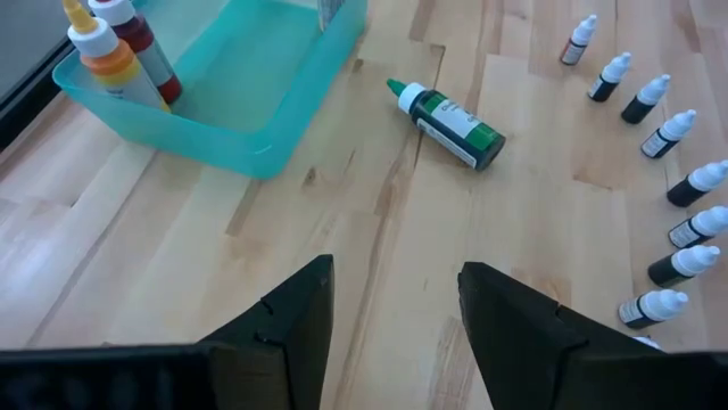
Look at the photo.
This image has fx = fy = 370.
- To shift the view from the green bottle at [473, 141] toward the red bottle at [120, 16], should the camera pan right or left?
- Left
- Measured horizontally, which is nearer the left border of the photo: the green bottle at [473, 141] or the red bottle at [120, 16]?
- The red bottle
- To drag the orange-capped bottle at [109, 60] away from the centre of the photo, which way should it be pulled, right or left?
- Left
